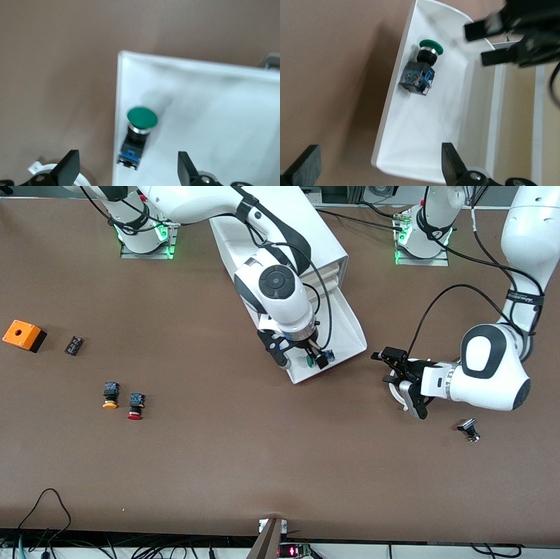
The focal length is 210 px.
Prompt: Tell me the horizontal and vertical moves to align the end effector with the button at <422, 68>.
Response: Right by 4.9 cm, up by 5.3 cm.

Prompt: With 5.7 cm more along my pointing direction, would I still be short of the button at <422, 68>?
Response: Yes.

